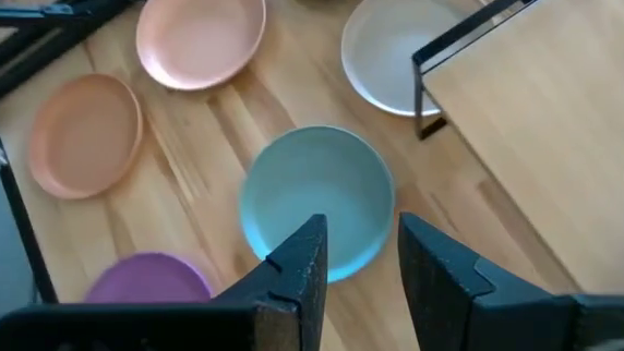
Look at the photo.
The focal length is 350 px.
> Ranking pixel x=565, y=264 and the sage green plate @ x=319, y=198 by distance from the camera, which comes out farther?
sage green plate @ x=319, y=198
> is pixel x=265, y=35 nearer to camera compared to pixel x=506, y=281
Nope.
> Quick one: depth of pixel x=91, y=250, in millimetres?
503
